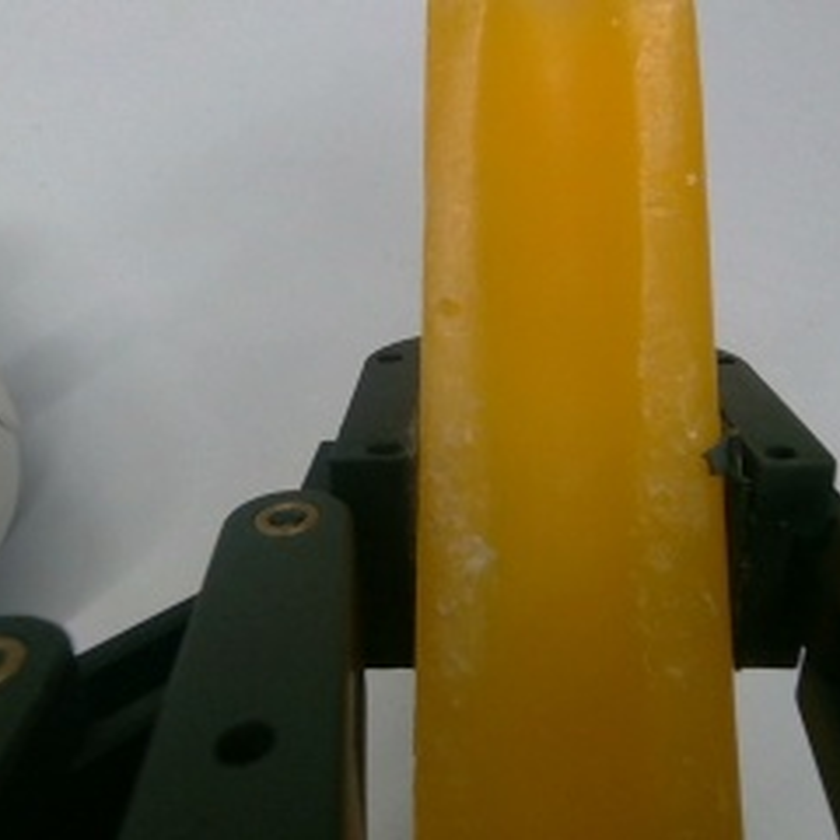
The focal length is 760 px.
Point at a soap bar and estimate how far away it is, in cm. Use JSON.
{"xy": [575, 743], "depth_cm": 7.4}
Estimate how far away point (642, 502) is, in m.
0.079
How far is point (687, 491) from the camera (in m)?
0.080
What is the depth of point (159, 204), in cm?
23.3
